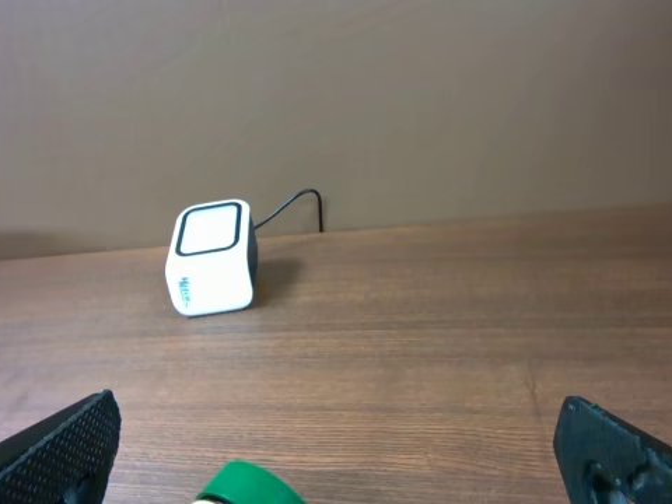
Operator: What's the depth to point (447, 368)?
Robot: Depth: 0.367 meters.
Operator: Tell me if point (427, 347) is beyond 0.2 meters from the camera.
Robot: yes
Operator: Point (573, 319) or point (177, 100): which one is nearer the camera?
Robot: The closer one is point (573, 319).
